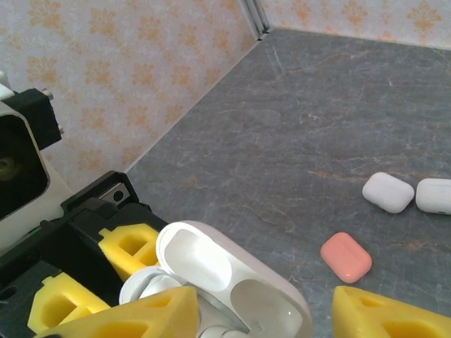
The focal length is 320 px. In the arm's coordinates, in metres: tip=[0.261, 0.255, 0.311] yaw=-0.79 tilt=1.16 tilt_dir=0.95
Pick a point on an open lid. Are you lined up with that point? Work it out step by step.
Open lid: pixel (232, 284)
Spot straight below the gripper: (278, 311)
Gap right in the image ≈ -0.013 m
Gap up in the image ≈ 0.008 m
Image right, in the arm's axes = (cos(yaw), sin(yaw)) = (cos(-0.79), sin(-0.79)) = (0.704, -0.710)
Image up, in the arm's axes = (-sin(yaw), cos(yaw)) = (0.710, 0.704)
Move = gap right × image right + gap up × image up = -0.013 × (0.704, -0.710) + 0.008 × (0.710, 0.704) = (-0.003, 0.015) m
Goal = tip + move = (0.261, 0.255) + (-0.003, 0.015) = (0.258, 0.270) m
Distance to move = √((-0.003)² + 0.015²) = 0.015 m
Lined up (within 0.02 m)? 0.015 < 0.02, so yes
